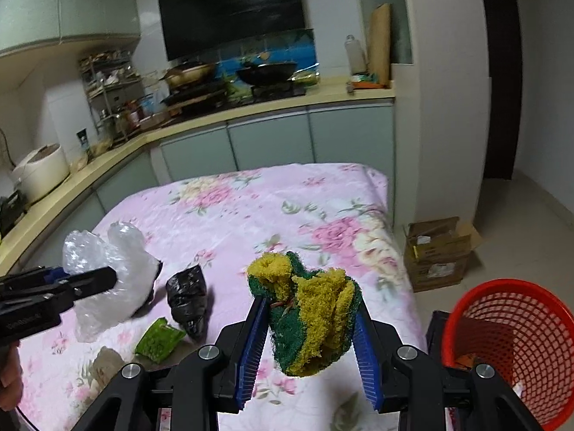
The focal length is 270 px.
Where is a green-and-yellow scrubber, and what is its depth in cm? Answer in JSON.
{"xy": [314, 308], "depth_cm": 10.1}
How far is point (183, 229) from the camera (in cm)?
44.5
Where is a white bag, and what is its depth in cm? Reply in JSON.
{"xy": [86, 252], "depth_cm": 16.8}
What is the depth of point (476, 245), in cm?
95.6
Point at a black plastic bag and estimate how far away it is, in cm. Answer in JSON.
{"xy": [187, 291], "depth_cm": 26.8}
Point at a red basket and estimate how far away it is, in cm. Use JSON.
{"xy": [508, 322], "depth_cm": 29.0}
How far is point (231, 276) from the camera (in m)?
0.335
